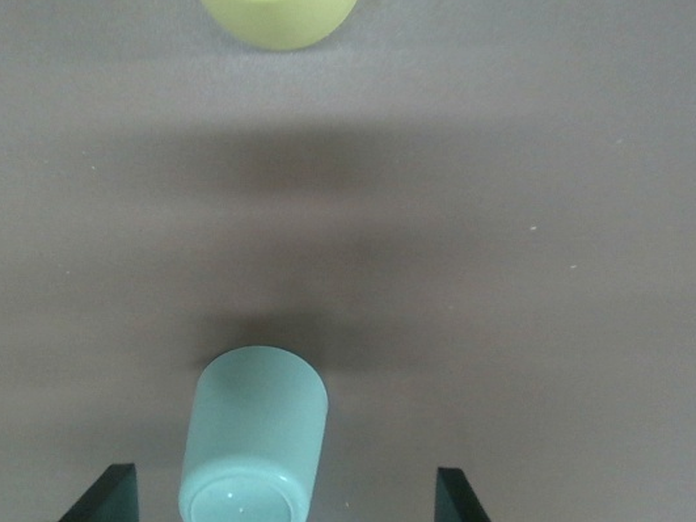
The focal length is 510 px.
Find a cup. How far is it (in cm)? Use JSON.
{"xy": [254, 457], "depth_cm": 21.2}
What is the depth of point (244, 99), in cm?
22.8
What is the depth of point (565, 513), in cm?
32.7
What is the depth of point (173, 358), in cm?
27.8
